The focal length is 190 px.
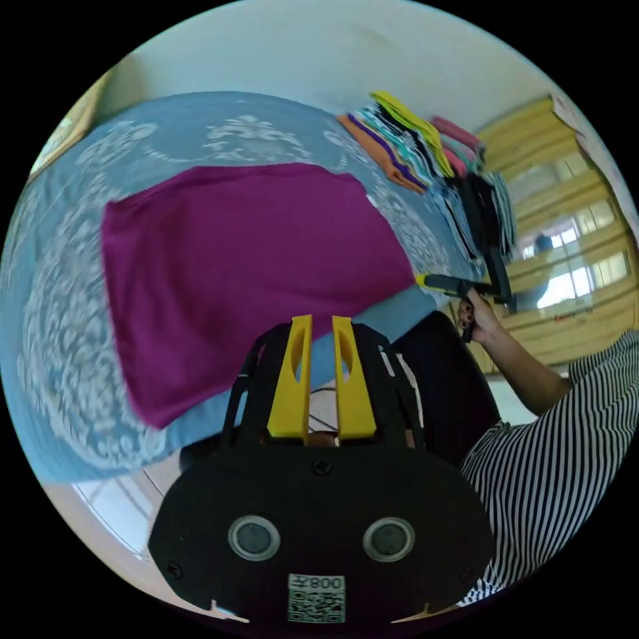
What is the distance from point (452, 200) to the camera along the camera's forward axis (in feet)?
3.115

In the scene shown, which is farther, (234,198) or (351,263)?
(351,263)

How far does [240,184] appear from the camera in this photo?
321 millimetres

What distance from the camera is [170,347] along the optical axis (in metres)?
0.215

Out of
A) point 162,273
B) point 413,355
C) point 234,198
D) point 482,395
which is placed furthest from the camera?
point 413,355

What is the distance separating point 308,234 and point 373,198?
416 millimetres

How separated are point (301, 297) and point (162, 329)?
0.246m

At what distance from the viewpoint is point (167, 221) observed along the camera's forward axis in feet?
0.774

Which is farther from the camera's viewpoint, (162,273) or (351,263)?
(351,263)

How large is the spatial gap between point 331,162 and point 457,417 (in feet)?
3.235

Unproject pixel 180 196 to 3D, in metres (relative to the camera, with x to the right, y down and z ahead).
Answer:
(-0.278, -0.255, 0.250)

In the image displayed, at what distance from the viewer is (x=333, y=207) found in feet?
1.484

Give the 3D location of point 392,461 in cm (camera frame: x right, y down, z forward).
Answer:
(2.3, 4.3, 4.8)

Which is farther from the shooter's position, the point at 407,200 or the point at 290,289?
the point at 407,200

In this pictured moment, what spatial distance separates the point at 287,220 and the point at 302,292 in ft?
0.565

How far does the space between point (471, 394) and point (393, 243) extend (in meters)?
0.545

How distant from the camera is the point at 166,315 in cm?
22.1

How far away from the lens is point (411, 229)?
681mm

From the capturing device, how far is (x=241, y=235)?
0.318 meters

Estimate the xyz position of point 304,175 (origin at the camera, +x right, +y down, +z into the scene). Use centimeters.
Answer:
(-4.6, -42.0, 42.5)

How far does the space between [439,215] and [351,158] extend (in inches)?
29.58

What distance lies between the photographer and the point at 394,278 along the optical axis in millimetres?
501

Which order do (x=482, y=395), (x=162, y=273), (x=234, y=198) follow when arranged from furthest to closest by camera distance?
(x=482, y=395) → (x=234, y=198) → (x=162, y=273)
